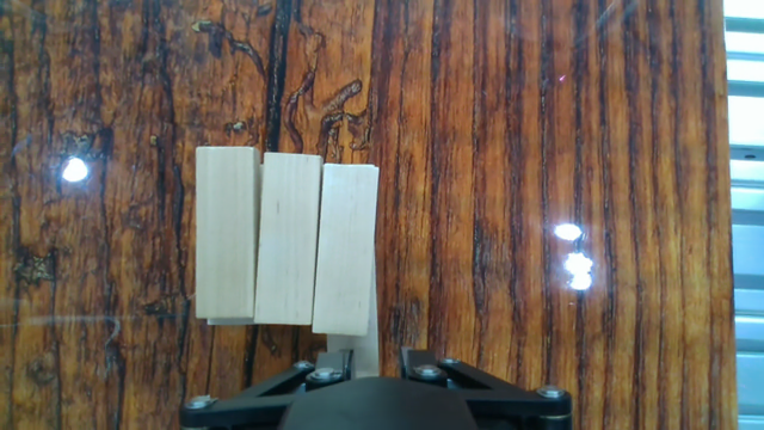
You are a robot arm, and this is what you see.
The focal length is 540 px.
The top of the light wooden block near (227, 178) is 9 centimeters above the table.
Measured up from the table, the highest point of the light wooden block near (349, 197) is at 9 centimeters.
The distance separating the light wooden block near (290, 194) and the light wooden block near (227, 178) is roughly 3 centimeters.
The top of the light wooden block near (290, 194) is 9 centimeters above the table.
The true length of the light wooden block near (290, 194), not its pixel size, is 7 centimeters.
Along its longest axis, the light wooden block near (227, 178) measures 7 centimeters.
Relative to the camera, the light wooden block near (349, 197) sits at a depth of 24 centimeters.
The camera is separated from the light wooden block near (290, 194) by 24 centimeters.
